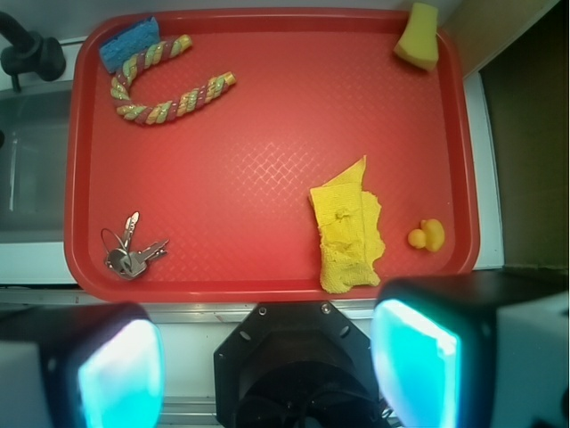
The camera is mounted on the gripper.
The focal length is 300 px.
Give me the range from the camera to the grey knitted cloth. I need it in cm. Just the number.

not in view

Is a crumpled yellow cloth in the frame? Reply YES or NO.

YES

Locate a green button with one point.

green button not found

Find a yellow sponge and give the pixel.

(419, 35)

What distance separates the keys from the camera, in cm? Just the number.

28.4

